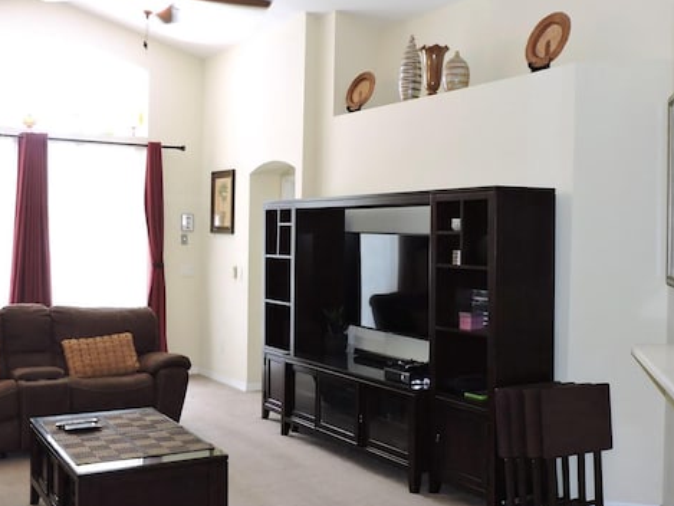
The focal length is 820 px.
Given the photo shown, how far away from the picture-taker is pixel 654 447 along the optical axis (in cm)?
450

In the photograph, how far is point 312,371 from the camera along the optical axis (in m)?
5.87

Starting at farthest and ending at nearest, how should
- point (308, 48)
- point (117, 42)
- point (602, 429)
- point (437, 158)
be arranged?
1. point (117, 42)
2. point (308, 48)
3. point (437, 158)
4. point (602, 429)

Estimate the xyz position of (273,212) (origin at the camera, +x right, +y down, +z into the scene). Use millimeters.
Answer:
(-512, -332, 6650)

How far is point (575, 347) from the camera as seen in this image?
15.2 feet

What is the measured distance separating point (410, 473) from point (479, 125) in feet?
7.16

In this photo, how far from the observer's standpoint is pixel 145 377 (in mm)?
6020

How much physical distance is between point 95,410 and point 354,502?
2.10 meters

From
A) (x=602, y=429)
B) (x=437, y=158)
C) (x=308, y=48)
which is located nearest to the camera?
(x=602, y=429)

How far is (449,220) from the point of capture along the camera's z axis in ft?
16.4

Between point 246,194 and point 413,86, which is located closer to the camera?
point 413,86

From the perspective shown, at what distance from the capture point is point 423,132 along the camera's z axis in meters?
5.72

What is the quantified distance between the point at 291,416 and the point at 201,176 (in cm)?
336

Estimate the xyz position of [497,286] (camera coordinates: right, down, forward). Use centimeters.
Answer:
(87, 18, 447)

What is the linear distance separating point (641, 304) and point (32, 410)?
3.91 meters

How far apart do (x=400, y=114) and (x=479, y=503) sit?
2746 mm

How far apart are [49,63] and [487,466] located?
5.66 m

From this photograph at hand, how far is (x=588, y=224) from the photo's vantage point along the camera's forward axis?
4.59 metres

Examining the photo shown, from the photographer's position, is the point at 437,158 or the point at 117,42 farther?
the point at 117,42

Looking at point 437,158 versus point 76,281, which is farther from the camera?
point 76,281

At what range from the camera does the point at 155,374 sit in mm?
6076

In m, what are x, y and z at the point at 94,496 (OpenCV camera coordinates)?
(-1.06, 1.07, 3.58)

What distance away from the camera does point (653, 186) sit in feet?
14.8
